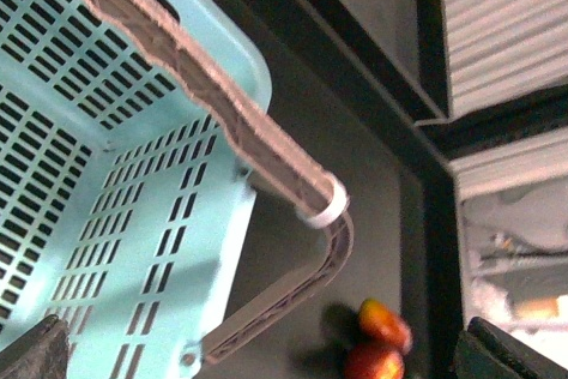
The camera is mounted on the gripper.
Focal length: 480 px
**Question:** Lateral shift needed to align the end effector with the basket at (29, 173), in mm?
**Answer:** left 173 mm

**Question:** Determine if the end effector, advanced 250 mm along its pointing direction, would still be short of the basket.
**Answer:** yes

